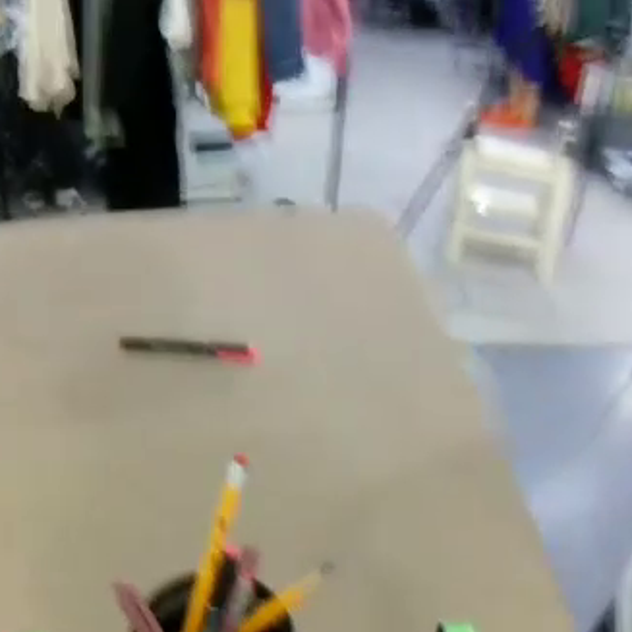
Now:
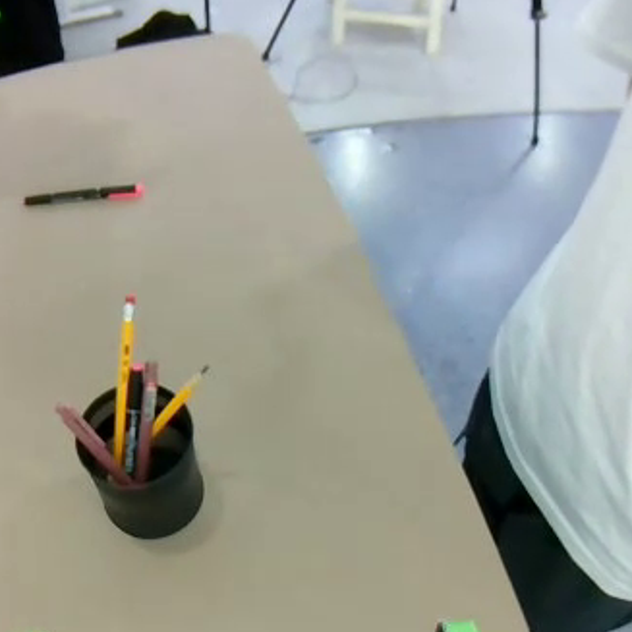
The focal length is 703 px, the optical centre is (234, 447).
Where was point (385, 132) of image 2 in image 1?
[491, 354]
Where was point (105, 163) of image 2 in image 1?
[216, 318]
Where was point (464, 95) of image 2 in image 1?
[571, 324]
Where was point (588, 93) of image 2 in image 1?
out of view
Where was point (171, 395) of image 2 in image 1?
[269, 595]
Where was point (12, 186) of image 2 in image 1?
[109, 324]
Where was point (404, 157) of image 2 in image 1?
[508, 382]
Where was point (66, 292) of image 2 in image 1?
[149, 451]
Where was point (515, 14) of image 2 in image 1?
[630, 244]
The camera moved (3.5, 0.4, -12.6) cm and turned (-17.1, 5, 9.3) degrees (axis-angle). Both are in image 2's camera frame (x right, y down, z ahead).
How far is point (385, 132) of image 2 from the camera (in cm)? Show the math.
Same point in image 1: (491, 354)
Lens distortion: too large to triangulate
Depth ≈ 220.9 cm
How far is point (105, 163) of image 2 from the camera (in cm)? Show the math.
Same point in image 1: (216, 318)
Lens distortion: too large to triangulate
Depth ≈ 76.3 cm
